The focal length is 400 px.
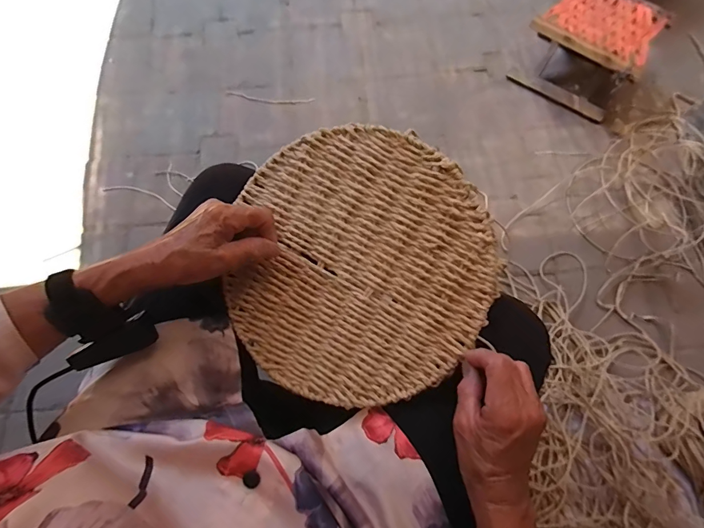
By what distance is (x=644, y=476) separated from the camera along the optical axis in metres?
0.801

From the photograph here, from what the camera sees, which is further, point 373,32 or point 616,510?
point 373,32

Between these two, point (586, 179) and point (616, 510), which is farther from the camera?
point (586, 179)

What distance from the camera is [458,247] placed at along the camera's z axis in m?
0.394

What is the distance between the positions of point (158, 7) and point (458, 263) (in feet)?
4.296

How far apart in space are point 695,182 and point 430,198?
106.6cm

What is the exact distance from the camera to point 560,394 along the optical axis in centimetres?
84.7

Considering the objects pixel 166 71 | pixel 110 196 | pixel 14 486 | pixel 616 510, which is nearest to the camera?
pixel 14 486

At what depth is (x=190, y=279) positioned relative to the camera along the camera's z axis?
1.216 ft

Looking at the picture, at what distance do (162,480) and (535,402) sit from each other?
0.985 feet

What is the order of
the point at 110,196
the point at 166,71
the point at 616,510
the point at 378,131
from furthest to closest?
the point at 166,71 > the point at 110,196 > the point at 616,510 > the point at 378,131

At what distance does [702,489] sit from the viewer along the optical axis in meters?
0.786

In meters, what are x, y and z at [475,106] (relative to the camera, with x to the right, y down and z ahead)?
(0.349, -0.445, 1.134)

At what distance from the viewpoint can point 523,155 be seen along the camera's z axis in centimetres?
108.8

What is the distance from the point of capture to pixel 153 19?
1203 millimetres

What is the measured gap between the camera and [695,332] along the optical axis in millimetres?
932

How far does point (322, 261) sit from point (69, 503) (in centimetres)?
27.1

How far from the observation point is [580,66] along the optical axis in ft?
3.936

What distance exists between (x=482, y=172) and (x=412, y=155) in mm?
745

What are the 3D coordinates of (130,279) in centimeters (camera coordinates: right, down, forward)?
(-19.1, 1.4, 34.6)

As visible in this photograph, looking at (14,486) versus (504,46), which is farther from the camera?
(504,46)

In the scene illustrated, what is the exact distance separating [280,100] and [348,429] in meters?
0.938

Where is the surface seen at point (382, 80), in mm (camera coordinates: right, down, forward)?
(86, -519, 1137)
